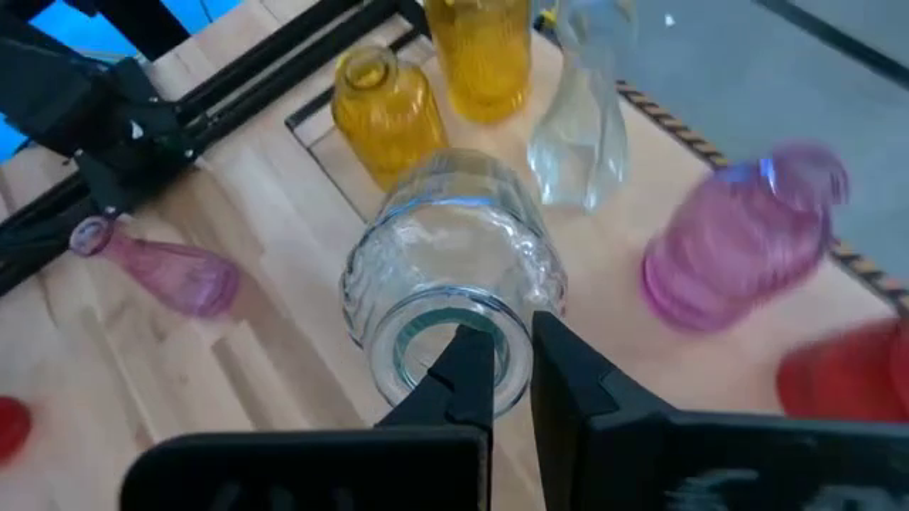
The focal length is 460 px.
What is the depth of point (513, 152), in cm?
32.8
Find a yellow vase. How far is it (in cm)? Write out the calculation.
Pixel: (384, 101)
Edge pixels: (346, 137), (425, 79)
Span in the image = sqrt((425 - 346)^2 + (137 - 79)^2) = 98 px
Actual span ≈ 5.6 cm
Distance from the camera = focal length * actual span / span in the image = 460 * 5.6 / 98 = 26.3 cm
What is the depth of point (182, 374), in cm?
46.1
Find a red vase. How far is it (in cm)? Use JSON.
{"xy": [841, 376], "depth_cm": 20.9}
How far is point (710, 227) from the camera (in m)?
0.198
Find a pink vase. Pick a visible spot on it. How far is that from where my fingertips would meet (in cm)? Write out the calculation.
Where the fingertips would meet: pixel (508, 334), depth ≈ 10.9 cm
Pink vase: pixel (743, 242), depth ≈ 18.4 cm
Ahead = object depth - fingertip depth = 18.4 - 10.9 = 7.5 cm
Right of the fingertips ≈ 10.3 cm
Down from the fingertips ≈ -2.4 cm
Total distance = sqrt(ahead^2 + right^2 + down^2) = sqrt(7.5^2 + 10.3^2 + (-2.4)^2) = 13.0 cm
